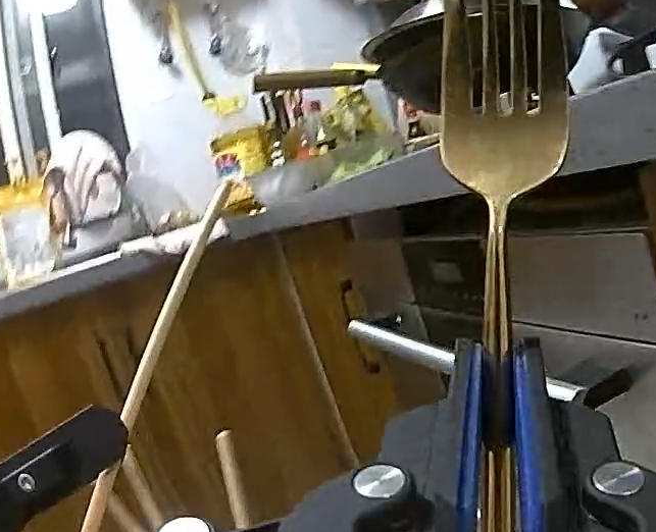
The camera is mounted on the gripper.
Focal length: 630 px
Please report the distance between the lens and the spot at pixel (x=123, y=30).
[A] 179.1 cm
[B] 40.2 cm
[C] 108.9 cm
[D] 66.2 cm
A

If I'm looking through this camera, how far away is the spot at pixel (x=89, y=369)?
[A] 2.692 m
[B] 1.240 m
B

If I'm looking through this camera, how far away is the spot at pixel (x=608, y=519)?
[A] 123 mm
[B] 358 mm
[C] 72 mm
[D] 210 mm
C

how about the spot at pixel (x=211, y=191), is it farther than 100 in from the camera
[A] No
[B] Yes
A

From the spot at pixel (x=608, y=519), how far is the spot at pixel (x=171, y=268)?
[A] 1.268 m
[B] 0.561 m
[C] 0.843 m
A

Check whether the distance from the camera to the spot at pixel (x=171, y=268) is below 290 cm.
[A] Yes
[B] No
A

